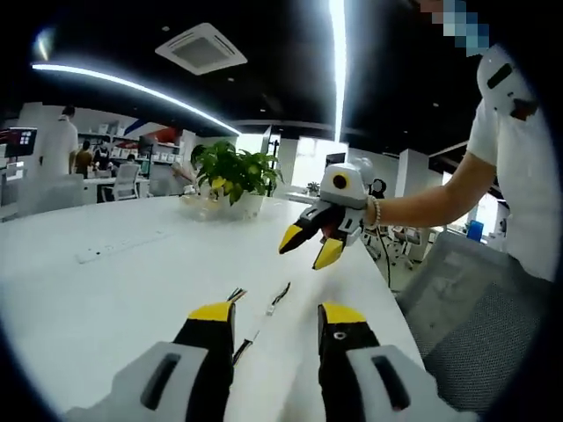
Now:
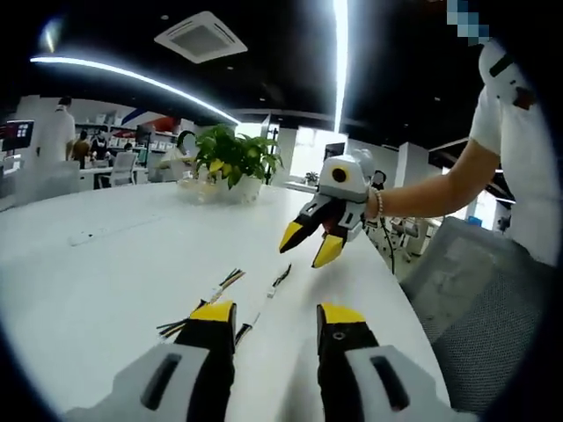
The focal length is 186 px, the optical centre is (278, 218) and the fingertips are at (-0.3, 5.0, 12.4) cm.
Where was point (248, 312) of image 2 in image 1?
[249, 328]
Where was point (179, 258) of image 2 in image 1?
[184, 276]
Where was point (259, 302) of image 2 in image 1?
[259, 320]
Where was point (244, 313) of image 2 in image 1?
[245, 330]
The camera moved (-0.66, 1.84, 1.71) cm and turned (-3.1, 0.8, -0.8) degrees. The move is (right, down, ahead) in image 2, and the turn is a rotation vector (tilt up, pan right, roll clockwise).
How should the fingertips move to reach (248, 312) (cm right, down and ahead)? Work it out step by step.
Match in image 1: (249, 328)
Lens distortion: too large to triangulate
Estimated depth ≈ 18.8 cm
Right of the camera ≈ -3.3 cm
Down from the camera ≈ 10.4 cm
From the fingertips = (right, down, depth) - fingertips = (-3.3, 10.4, 18.8) - (-0.3, 5.0, 12.4) = (-3.0, 5.4, 6.4) cm
Between the fingers? no
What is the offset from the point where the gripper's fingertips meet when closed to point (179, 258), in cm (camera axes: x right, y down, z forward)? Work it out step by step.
Match in image 1: (184, 276)
Lens distortion: too large to triangulate
Estimated depth ≈ 26.5 cm
Right of the camera ≈ -16.1 cm
Down from the camera ≈ 6.3 cm
From the fingertips = (right, down, depth) - fingertips = (-16.1, 6.3, 26.5) - (-0.3, 5.0, 12.4) = (-15.8, 1.3, 14.1) cm
Between the fingers? no
